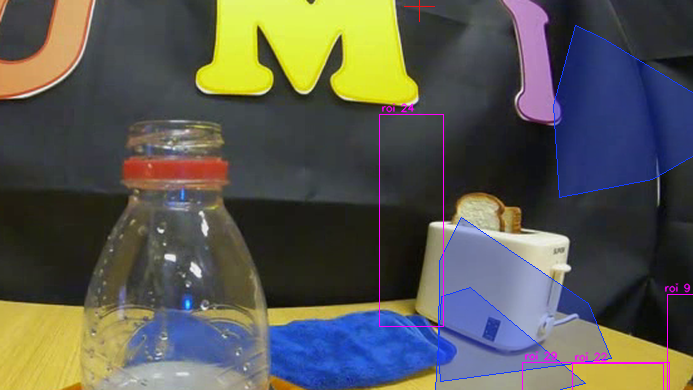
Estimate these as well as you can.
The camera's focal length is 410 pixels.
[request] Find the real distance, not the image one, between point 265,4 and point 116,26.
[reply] 220 millimetres.
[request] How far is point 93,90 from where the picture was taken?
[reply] 413 millimetres.
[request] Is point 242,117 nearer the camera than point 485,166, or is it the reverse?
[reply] Point 242,117.
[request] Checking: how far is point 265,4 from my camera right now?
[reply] 525 millimetres.
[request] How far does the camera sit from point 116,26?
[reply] 437 millimetres.
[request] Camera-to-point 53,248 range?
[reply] 384 millimetres.
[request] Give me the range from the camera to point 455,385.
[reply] 340 millimetres.
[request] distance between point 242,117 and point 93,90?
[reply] 200 millimetres.
